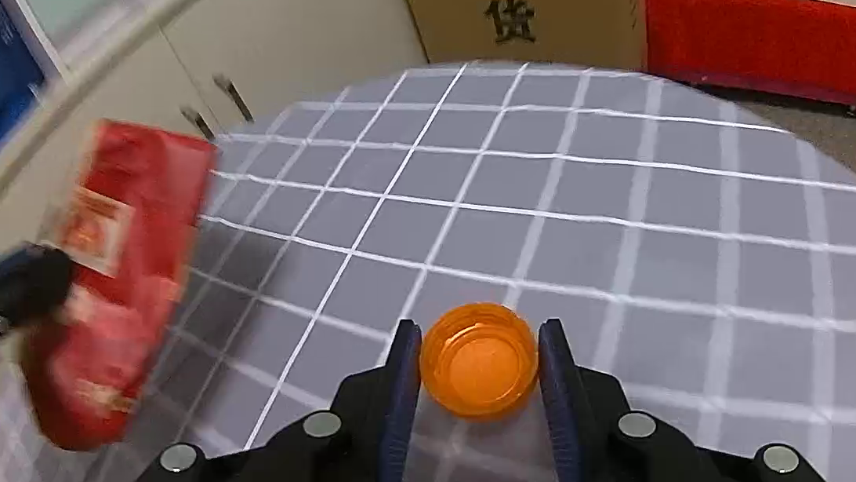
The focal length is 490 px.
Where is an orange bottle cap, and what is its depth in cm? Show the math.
Position in the image: (480, 371)
Opposite edges: (478, 302), (478, 420)
Size in pixels = 420 - 302 = 118 px
True size ≈ 3.1 cm
Distance = focal length · true size / size in pixels = 490 · 3.1 / 118 = 12.9 cm
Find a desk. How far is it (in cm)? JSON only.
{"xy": [635, 217], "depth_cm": 18.4}
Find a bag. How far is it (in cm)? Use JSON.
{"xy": [121, 279], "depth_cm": 12.8}
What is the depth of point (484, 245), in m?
0.193
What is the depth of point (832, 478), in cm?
10.0
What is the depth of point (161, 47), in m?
0.505
